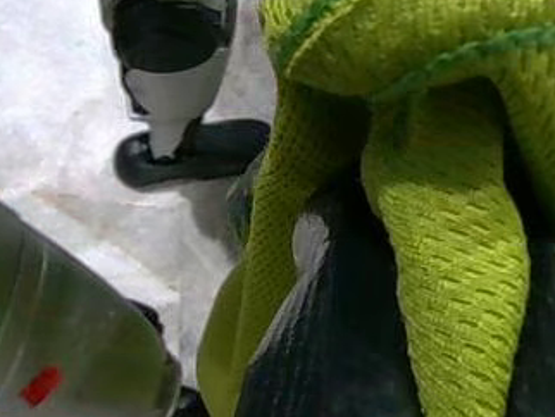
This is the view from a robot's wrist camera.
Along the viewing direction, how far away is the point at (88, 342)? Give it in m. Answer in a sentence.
The point at (88, 342) has a depth from the camera of 0.353 m.
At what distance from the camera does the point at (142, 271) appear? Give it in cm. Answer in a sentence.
The distance between the lens and the point at (142, 271) is 84.1 cm.
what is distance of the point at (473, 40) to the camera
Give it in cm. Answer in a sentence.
The camera sees the point at (473, 40) at a depth of 5.5 cm.
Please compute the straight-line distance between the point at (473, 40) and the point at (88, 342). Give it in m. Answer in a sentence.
In the real scene, the point at (473, 40) and the point at (88, 342) are separated by 0.325 m, point to point.
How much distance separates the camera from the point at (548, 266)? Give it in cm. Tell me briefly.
The point at (548, 266) is at a depth of 6.3 cm.
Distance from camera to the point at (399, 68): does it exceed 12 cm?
No.
